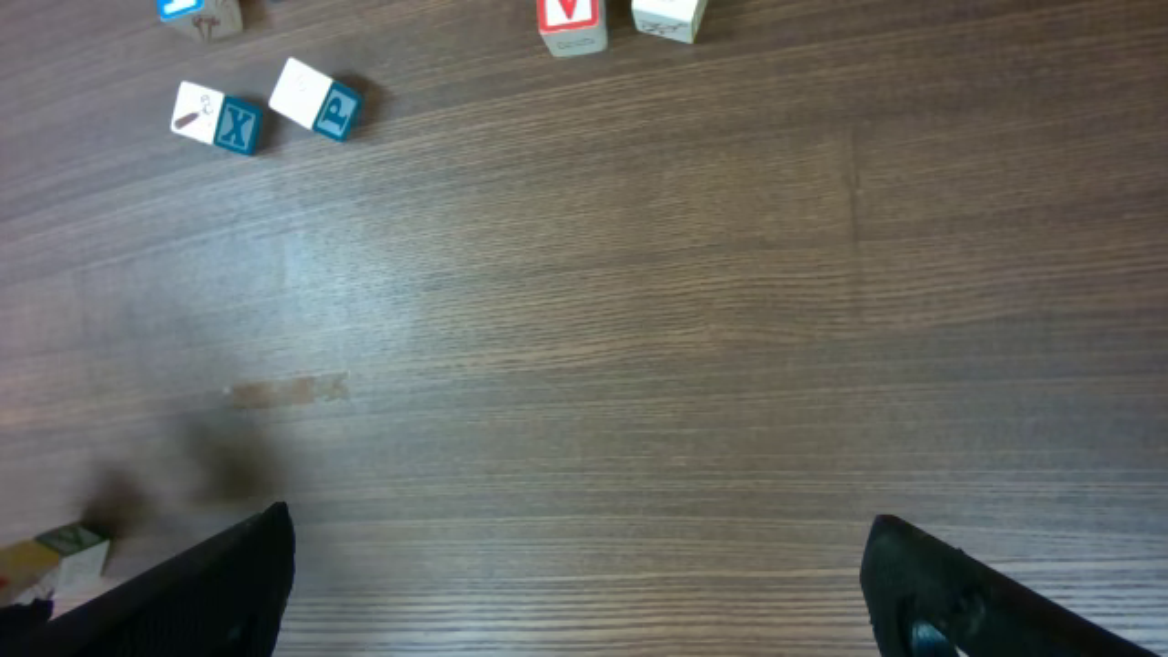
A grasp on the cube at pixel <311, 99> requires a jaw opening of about 3 centimetres.
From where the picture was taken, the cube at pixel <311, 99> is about 32 centimetres away.
